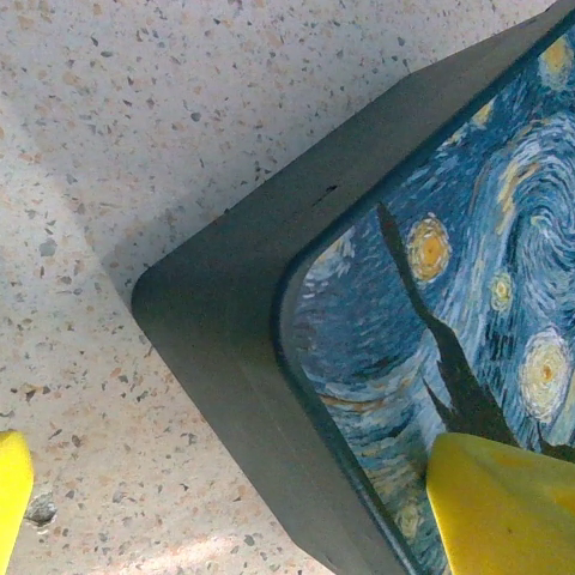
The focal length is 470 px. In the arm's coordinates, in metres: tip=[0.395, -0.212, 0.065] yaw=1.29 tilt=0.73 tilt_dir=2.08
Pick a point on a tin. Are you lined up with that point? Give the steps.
Tin: at (232, 347)
Going straight down, the gripper lands at: (131, 405)
Gap right in the picture ≈ -0.003 m
Gap up in the picture ≈ 0.023 m
Picture right, in the arm's axes = (cos(yaw), sin(yaw)) = (cos(1.29), sin(1.29)) = (0.277, 0.961)
Picture up, in the arm's axes = (-sin(yaw), cos(yaw)) = (-0.961, 0.277)
Move = gap right * picture right + gap up * picture up = -0.003 * (0.277, 0.961) + 0.023 * (-0.961, 0.277) = (-0.023, 0.003) m
New position = tip + move = (0.395, -0.212) + (-0.023, 0.003) = (0.372, -0.209) m
Length of the move = sqrt((-0.023)^2 + 0.003^2) = 0.023 m
Lined up (within 0.02 m)? 0.023 >= 0.02, so no
